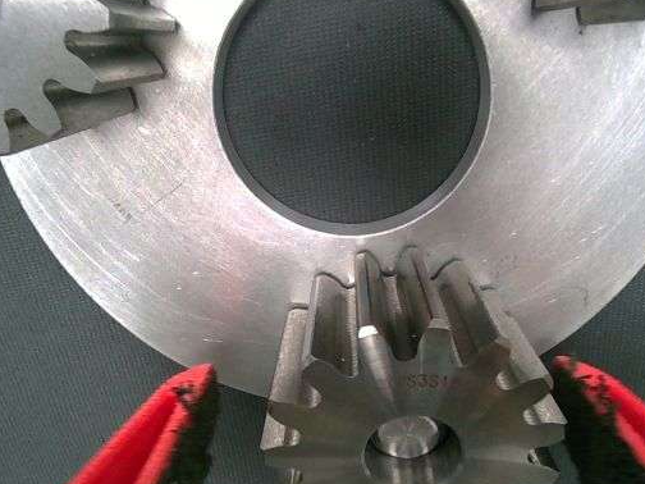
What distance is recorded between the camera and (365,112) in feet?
0.31

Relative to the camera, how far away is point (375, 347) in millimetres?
73

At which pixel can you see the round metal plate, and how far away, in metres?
(643, 200), 0.093 metres

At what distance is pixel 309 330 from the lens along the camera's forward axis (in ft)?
0.27

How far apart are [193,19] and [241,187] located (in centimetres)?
3.0

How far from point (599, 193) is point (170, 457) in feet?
0.29

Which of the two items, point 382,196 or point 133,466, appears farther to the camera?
point 382,196

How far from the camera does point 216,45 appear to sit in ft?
0.28

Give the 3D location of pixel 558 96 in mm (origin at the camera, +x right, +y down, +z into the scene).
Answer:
(42, -26, 86)

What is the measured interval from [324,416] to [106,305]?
56 millimetres

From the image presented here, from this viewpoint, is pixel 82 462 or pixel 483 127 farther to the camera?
pixel 82 462

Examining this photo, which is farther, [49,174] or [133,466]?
[49,174]

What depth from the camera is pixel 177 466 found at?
0.08 meters

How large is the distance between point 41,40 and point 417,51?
0.199 ft

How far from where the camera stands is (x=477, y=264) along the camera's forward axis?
0.327ft

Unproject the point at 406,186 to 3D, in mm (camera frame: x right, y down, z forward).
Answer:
(17, -11, 100)

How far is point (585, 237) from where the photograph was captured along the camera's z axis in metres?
0.10

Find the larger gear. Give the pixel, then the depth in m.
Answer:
(412,435), 0.085 m

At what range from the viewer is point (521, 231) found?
0.317 feet
